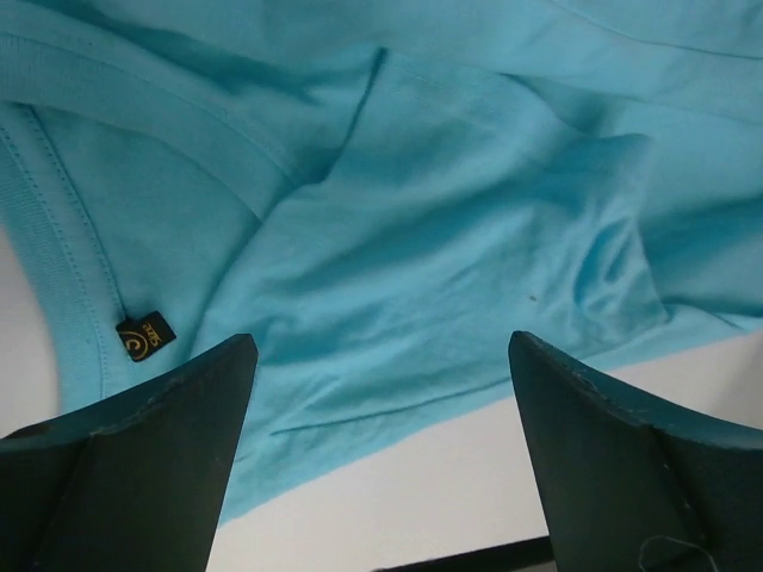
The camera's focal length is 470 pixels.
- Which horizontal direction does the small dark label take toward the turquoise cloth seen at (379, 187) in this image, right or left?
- right
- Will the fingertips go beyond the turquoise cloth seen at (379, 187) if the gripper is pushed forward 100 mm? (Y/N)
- Y
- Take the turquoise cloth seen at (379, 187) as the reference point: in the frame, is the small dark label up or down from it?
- down
